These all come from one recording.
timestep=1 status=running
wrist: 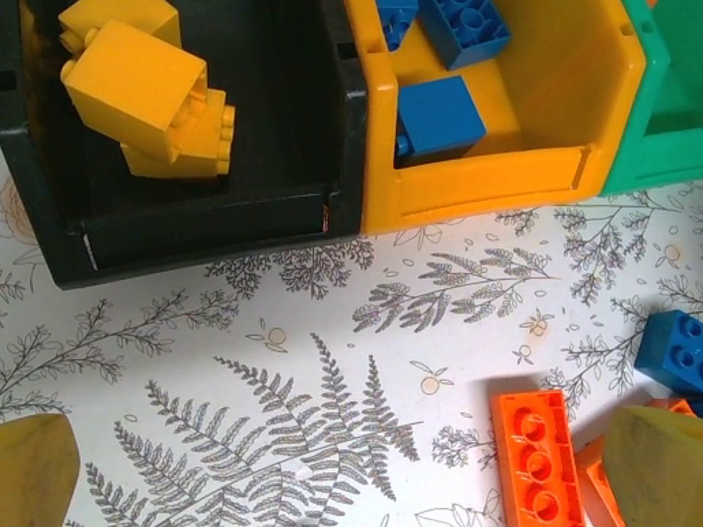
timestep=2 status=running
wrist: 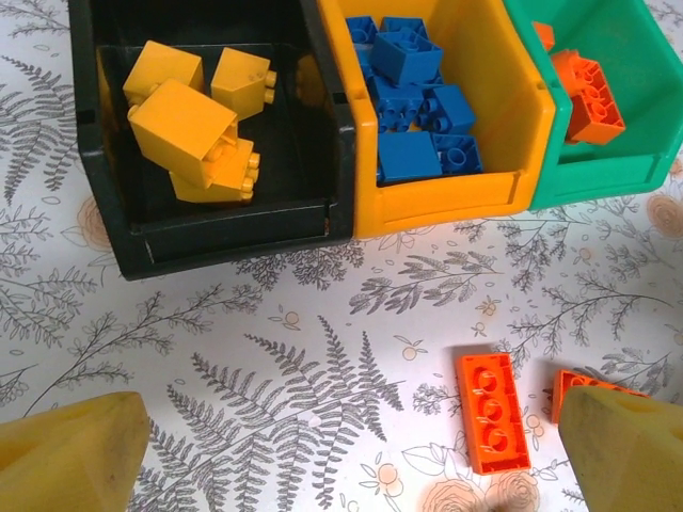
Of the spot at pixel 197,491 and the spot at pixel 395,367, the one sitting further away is the spot at pixel 395,367.
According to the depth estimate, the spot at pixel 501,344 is 27 centimetres from the camera.
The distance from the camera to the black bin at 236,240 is 21 centimetres.
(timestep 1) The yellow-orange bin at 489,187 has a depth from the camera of 23 centimetres.
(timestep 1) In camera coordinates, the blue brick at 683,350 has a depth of 26 centimetres.
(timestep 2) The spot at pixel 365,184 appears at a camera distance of 22 centimetres.
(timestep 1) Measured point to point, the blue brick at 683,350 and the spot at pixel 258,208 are 21 centimetres apart.
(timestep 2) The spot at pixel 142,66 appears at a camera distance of 24 centimetres.
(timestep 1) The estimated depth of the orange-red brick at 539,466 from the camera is 24 centimetres.
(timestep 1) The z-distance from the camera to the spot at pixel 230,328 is 23 centimetres.
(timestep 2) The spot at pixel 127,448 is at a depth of 9 centimetres.
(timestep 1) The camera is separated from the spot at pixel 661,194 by 30 centimetres.
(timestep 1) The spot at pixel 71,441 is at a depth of 9 centimetres.
